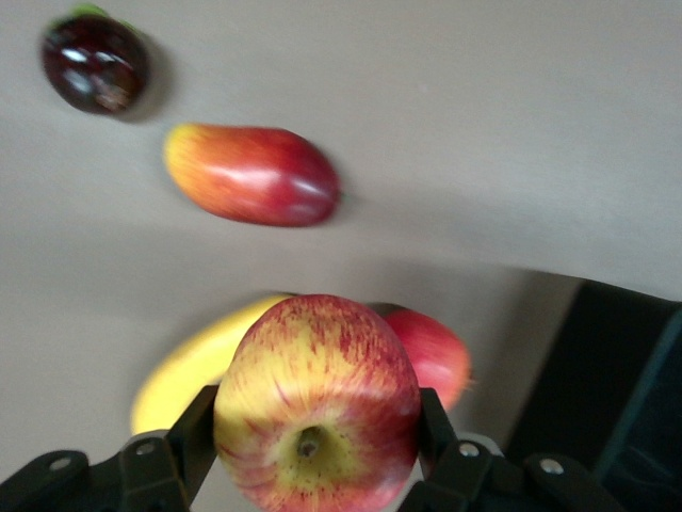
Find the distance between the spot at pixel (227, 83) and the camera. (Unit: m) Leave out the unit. 0.300
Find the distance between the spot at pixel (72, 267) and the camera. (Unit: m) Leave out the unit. 0.319
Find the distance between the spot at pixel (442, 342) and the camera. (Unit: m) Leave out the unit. 0.294
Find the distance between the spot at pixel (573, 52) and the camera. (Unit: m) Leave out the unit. 0.315
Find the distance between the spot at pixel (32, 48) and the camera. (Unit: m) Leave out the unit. 0.285
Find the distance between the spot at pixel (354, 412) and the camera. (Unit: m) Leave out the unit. 0.127
